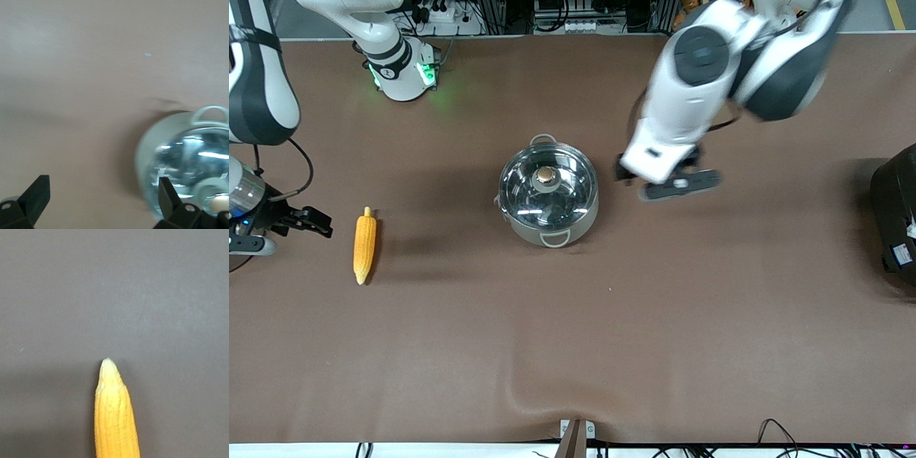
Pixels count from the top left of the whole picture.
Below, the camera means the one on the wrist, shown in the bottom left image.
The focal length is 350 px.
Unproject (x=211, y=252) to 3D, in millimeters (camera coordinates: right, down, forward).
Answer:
(108, -101, 401)

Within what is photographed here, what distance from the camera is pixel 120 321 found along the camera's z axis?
1.319 feet

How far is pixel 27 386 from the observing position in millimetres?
401

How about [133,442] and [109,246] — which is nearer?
[133,442]

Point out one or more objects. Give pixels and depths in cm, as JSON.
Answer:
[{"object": "cob", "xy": [117, 450], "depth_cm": 36.1}]

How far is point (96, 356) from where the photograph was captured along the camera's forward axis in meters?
0.402

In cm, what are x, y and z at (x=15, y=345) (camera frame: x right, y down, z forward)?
(-11.4, 0.3, 39.9)

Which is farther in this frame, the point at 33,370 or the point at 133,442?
the point at 33,370

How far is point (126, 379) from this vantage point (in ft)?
1.327

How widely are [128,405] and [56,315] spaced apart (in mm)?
131

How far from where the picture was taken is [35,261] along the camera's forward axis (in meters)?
0.395

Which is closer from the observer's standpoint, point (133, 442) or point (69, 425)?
point (133, 442)

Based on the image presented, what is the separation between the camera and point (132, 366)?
40.4 cm

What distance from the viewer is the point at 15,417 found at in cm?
40.1

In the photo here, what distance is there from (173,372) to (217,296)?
0.099m

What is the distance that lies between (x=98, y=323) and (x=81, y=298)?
0.113 feet

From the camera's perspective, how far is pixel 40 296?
0.398 meters

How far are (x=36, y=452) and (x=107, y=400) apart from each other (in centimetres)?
11.5
